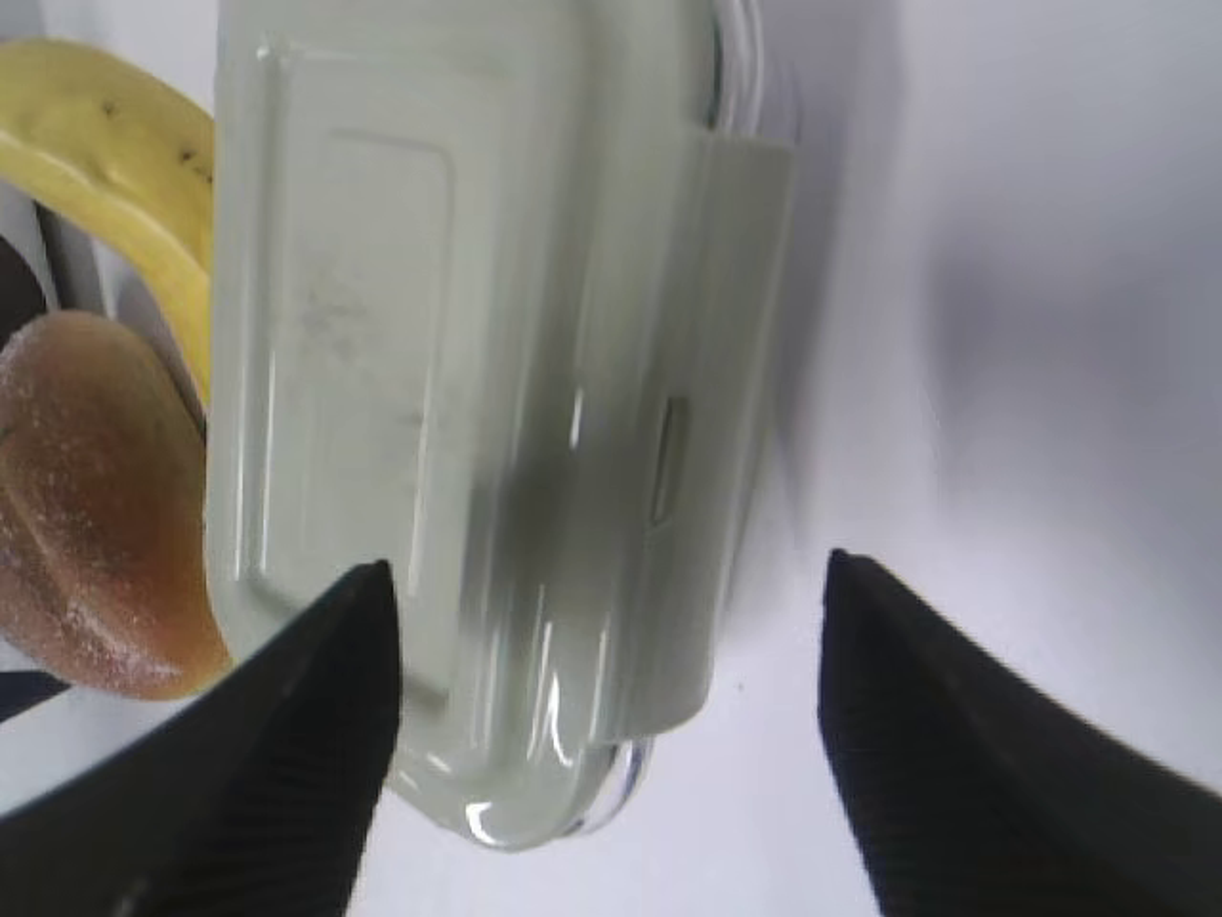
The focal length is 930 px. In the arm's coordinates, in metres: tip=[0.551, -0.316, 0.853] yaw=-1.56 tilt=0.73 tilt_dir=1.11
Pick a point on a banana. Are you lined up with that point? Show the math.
Banana: pixel (104, 144)
Spot straight below the gripper: (658, 597)
Offset right in the picture ≈ -0.138 m
Offset up in the picture ≈ 0.074 m
Picture right, in the arm's axes = (cos(yaw), sin(yaw)) = (cos(-1.56), sin(-1.56)) = (0.011, -1.000)
Picture up, in the arm's axes = (-sin(yaw), cos(yaw)) = (1.000, 0.011)
Move = offset right × picture right + offset up × picture up = -0.138 × (0.011, -1.000) + 0.074 × (1.000, 0.011) = (0.072, 0.139) m
New position = tip + move = (0.551, -0.316) + (0.072, 0.139) = (0.623, -0.177) m
Distance to move = √(0.072² + 0.139²) = 0.157 m
Lined up (within 0.02 m)? 0.157 ≥ 0.02, so no
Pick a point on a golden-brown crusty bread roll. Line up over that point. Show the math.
Golden-brown crusty bread roll: pixel (104, 597)
Spot straight below the gripper: (658, 597)
Offset right in the picture ≈ -0.173 m
Offset up in the picture ≈ -0.033 m
Picture right, in the arm's axes = (cos(yaw), sin(yaw)) = (cos(-1.56), sin(-1.56)) = (0.011, -1.000)
Picture up, in the arm's axes = (-sin(yaw), cos(yaw)) = (1.000, 0.011)
Move = offset right × picture right + offset up × picture up = -0.173 × (0.011, -1.000) + (-0.033) × (1.000, 0.011) = (-0.035, 0.173) m
New position = tip + move = (0.551, -0.316) + (-0.035, 0.173) = (0.516, -0.143) m
Distance to move = √((-0.035)² + 0.173²) = 0.177 m
Lined up before moving (within 0.02 m)? 0.177 ≥ 0.02, so no
